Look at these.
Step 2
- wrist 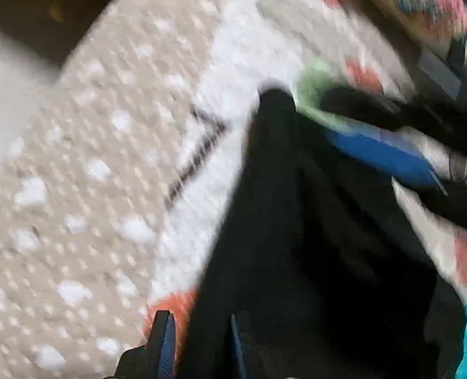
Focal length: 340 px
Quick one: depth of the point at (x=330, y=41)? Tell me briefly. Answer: Maybe 31.7 centimeters.
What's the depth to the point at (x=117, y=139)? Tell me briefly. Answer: Maybe 16.7 centimeters.
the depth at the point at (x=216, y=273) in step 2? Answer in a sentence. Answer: Its depth is about 15.3 centimeters.
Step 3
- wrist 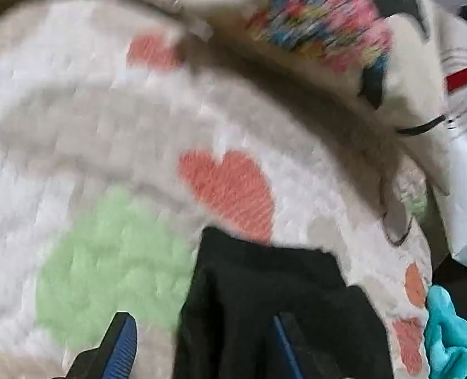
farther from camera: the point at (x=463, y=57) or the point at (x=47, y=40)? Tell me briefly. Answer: The point at (x=463, y=57), I'd say.
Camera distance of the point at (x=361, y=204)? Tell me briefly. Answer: Around 39.8 centimeters.
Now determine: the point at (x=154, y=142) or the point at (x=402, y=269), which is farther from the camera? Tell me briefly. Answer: the point at (x=402, y=269)
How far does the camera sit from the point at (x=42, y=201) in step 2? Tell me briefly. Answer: Estimated at 14.5 centimeters.
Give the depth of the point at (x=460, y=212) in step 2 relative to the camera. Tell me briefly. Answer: Around 15.4 centimeters.
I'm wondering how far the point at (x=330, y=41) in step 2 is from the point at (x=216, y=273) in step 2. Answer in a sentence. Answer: They're about 27.5 centimeters apart.
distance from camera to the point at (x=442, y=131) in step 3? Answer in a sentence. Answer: It's roughly 33.4 centimeters from the lens.
